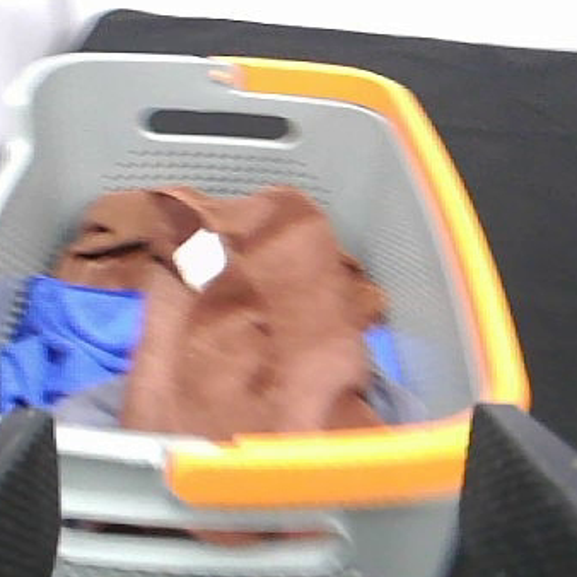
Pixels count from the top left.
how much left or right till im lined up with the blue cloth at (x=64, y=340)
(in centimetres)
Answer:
Something like 11.2 centimetres left.
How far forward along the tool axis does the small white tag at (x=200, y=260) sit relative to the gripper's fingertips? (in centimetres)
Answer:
Still 38.6 centimetres.
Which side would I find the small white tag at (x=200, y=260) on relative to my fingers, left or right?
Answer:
Left, I think.
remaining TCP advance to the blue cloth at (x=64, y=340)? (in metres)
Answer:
Close to 0.356 metres.
